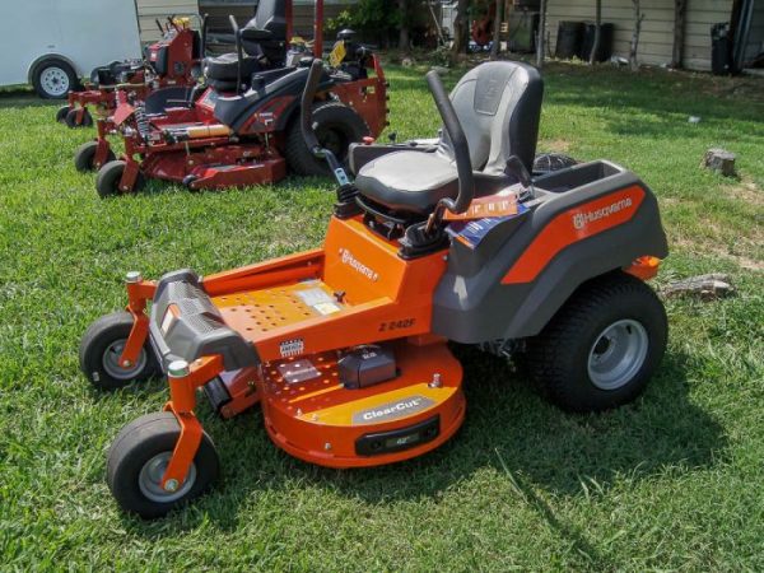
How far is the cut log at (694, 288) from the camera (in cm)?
409.0
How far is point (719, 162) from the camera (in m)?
6.613
